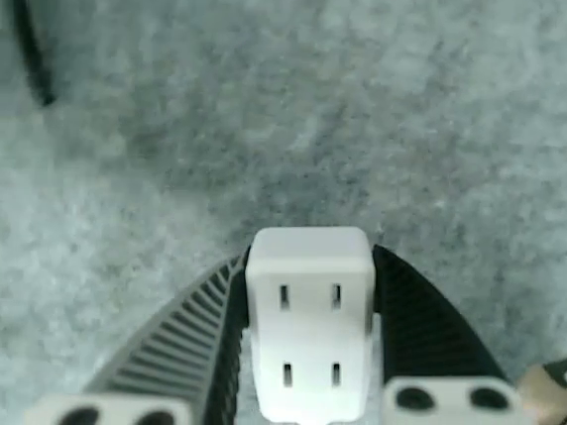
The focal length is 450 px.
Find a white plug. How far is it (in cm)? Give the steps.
Pixel: (309, 273)
Endpoints: (249, 327), (370, 325)
Span in the image = √((370 − 249)² + (327 − 325)²) = 121 px
Physical span ≈ 3.0 cm
Distance = focal length × physical span / span in the image = 450 × 3.0 / 121 = 11.2 cm
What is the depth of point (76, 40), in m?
0.117
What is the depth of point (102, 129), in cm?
12.7
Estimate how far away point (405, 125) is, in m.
0.131
